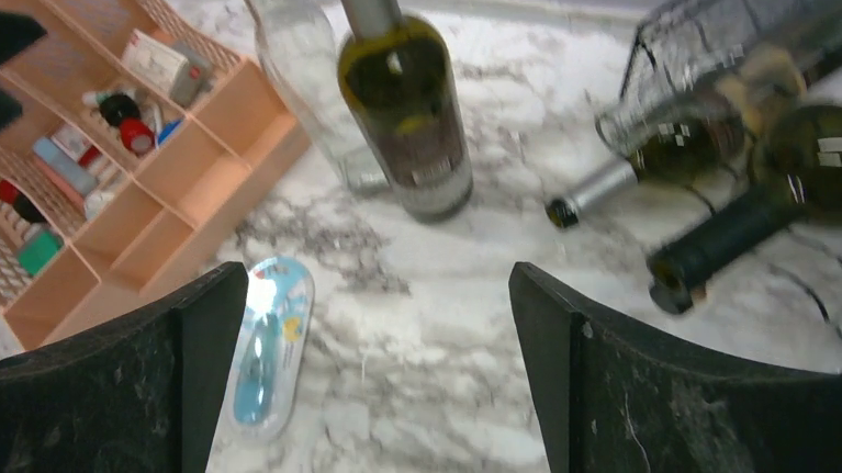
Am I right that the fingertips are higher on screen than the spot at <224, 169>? No.
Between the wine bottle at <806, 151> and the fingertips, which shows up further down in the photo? The fingertips are further down in the photo.
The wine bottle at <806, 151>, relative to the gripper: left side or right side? For the wine bottle at <806, 151>, it's right.
